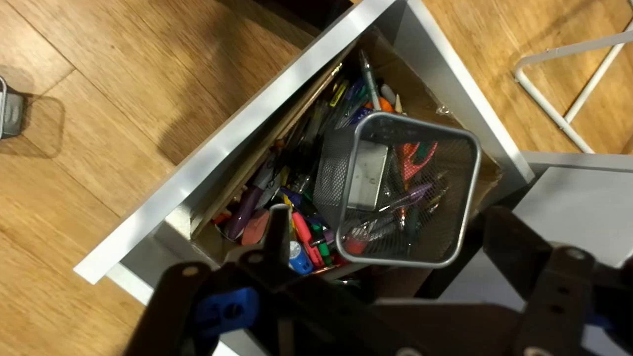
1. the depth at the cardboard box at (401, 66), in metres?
0.326
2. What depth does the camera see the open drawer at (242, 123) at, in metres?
0.268
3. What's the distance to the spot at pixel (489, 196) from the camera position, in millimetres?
392
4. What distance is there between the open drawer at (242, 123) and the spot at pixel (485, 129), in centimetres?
23.1
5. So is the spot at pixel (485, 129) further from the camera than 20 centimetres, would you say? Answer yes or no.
Yes.
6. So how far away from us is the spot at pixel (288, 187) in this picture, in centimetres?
33.0
